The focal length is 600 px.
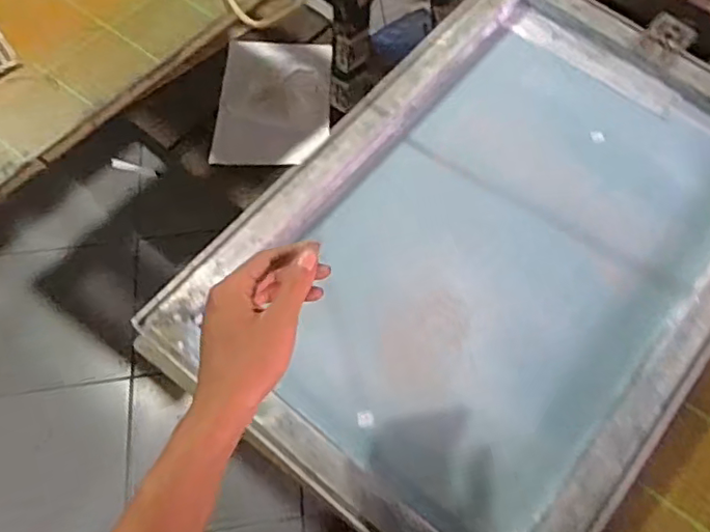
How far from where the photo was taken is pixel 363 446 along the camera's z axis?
1.976 ft

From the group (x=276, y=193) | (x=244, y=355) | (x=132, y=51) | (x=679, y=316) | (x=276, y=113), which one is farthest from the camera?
(x=276, y=113)

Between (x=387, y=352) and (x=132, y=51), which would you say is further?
(x=132, y=51)

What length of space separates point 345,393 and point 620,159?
0.445m

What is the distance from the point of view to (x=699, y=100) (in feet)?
2.370

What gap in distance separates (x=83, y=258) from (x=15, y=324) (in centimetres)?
42.5

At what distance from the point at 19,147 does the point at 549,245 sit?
2.169 feet

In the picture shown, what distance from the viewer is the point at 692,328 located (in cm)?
59.2

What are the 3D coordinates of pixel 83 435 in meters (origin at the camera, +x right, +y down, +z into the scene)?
(-0.847, 0.539, 2.015)

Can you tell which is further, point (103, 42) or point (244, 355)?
point (103, 42)

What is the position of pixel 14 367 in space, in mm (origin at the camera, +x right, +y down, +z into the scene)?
(-1006, 306, 1932)

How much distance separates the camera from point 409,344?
636mm

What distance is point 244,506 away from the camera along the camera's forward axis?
4.884 ft

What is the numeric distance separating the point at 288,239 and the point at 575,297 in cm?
33.4

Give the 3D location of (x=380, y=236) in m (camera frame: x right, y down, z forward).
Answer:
(0.032, -0.033, 0.678)

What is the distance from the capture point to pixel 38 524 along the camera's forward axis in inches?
72.84

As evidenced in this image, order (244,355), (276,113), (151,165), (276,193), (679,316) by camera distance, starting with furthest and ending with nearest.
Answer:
(151,165) > (276,113) > (276,193) > (679,316) > (244,355)

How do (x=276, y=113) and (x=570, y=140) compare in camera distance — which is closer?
(x=570, y=140)

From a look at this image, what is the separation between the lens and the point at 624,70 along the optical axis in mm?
758

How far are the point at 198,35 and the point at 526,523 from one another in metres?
0.758

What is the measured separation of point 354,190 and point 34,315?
1.578m

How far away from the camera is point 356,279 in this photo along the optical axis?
2.180 ft

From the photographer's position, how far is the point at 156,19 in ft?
2.931
